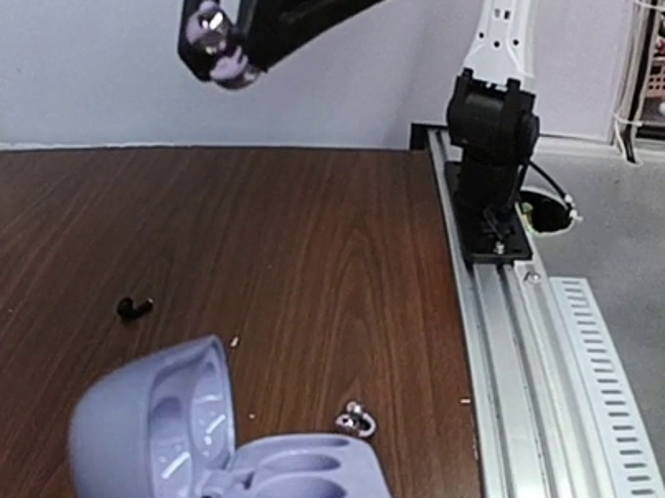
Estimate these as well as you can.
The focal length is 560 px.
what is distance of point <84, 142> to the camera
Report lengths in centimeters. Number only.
81.0
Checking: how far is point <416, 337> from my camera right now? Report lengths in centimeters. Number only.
44.0
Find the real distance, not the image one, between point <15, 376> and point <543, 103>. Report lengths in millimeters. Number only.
721
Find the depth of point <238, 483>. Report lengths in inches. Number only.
3.1
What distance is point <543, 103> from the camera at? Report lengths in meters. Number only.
0.731
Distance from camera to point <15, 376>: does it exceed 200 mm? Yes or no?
yes
